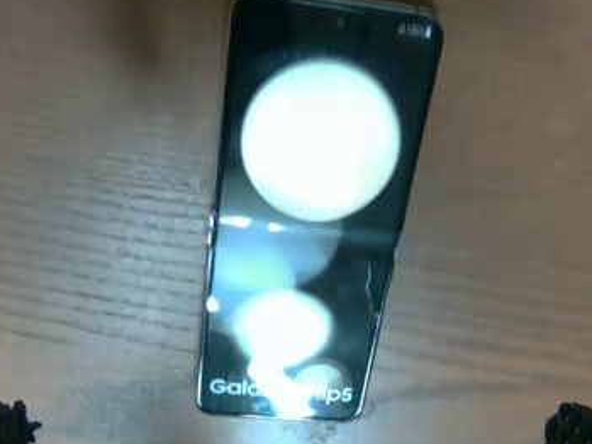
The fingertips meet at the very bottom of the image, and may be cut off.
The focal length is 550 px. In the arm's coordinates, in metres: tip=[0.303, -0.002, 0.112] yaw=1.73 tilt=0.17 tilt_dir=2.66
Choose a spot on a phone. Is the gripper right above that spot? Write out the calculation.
Phone: at (335, 55)
Going straight down, the gripper lands at: (254, 235)
Gap right in the picture ≈ 0.027 m
Gap up in the picture ≈ 0.063 m
Picture right, in the arm's axes = (cos(yaw), sin(yaw)) = (cos(1.73), sin(1.73)) = (-0.159, 0.987)
Picture up, in the arm's axes = (-sin(yaw), cos(yaw)) = (-0.987, -0.159)
Move = gap right * picture right + gap up * picture up = 0.027 * (-0.159, 0.987) + 0.063 * (-0.987, -0.159) = (-0.066, 0.017) m
Goal = tip + move = (0.303, -0.002) + (-0.066, 0.017) = (0.237, 0.015) m
Distance to move = sqrt((-0.066)^2 + 0.017^2) = 0.068 m
Lined up (within 0.02 m)? 0.068 >= 0.02, so no
